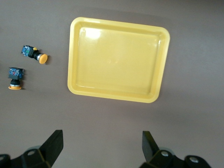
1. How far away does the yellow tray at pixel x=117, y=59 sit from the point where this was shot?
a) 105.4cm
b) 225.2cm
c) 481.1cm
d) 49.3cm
d
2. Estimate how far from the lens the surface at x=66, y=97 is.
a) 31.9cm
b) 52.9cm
b
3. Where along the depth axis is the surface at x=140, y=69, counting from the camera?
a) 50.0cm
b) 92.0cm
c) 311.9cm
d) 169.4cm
a
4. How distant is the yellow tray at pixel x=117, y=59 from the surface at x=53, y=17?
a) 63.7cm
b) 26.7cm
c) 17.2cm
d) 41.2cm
b
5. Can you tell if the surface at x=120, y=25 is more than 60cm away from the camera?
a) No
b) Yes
a
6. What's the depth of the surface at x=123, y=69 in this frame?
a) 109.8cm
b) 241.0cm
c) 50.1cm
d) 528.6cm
c
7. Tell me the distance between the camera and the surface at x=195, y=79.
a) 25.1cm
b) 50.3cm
b
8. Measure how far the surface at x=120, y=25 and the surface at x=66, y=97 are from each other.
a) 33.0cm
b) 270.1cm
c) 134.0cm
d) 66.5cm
a
